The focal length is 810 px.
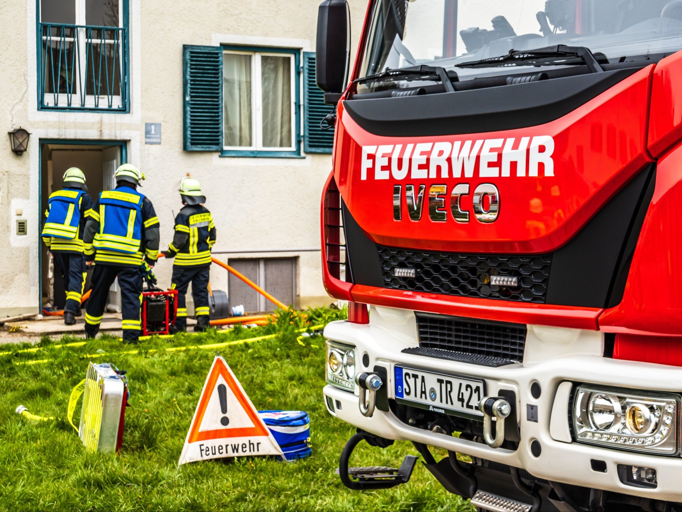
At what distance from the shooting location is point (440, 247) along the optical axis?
11.2 feet

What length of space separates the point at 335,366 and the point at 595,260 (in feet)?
4.89

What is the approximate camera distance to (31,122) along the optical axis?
1157cm

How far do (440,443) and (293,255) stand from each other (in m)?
9.64

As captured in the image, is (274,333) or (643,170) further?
(274,333)

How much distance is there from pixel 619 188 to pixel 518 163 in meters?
0.40

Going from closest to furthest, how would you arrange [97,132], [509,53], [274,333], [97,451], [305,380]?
1. [509,53]
2. [97,451]
3. [305,380]
4. [274,333]
5. [97,132]

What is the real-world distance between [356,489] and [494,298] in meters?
1.54

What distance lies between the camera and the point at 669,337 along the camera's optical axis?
8.94 ft

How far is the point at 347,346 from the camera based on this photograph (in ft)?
12.6

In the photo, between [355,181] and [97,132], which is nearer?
[355,181]

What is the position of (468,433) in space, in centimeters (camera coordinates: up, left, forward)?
(-75, -54, 341)

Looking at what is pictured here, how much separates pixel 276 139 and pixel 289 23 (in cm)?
182

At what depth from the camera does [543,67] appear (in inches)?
124

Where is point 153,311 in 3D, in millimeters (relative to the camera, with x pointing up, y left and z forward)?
(-702, 2360, 10188)

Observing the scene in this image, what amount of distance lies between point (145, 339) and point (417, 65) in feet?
23.0

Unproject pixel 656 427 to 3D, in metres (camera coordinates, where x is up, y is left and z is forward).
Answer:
(-0.58, -1.06, 2.71)

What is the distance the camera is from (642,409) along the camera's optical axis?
2738 millimetres

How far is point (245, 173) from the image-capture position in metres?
12.7

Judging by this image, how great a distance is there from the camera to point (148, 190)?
12117 mm

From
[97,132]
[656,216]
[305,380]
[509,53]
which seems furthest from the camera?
[97,132]

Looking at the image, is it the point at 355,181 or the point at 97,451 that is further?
the point at 97,451

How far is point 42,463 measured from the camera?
528 centimetres
